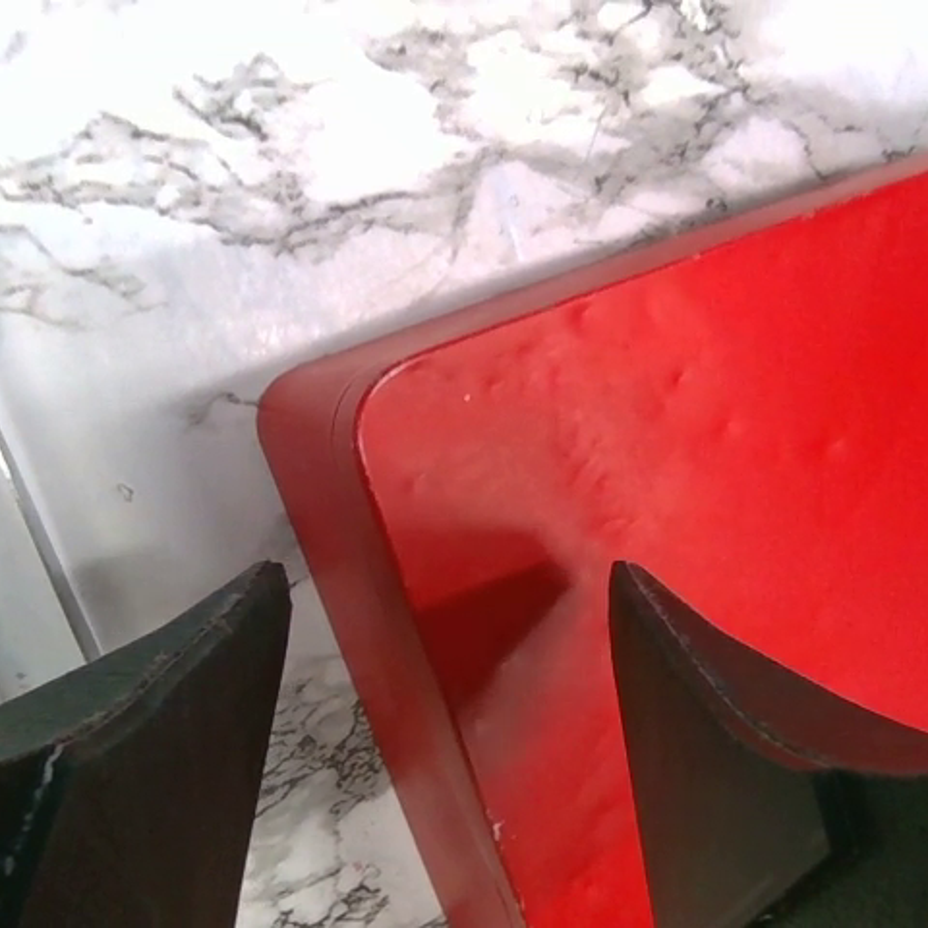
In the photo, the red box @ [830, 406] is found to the right of the gripper.
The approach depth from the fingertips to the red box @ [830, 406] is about 0.049 m.
